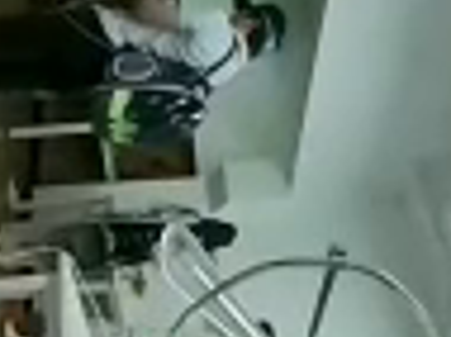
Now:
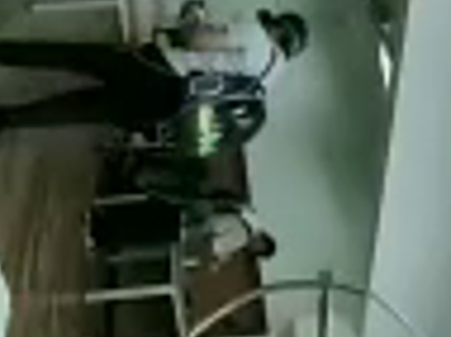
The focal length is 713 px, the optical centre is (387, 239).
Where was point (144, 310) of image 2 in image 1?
[70, 148]
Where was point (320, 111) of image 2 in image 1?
out of view
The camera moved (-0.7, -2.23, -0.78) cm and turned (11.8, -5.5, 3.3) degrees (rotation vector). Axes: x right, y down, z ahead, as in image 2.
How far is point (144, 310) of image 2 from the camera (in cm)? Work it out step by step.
In image 1: (70, 148)
Lens distortion: too large to triangulate
Estimated depth ~ 513.6 cm
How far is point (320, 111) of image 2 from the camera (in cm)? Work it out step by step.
In image 1: out of view, so can't triangulate
Estimated depth ~ 572.1 cm
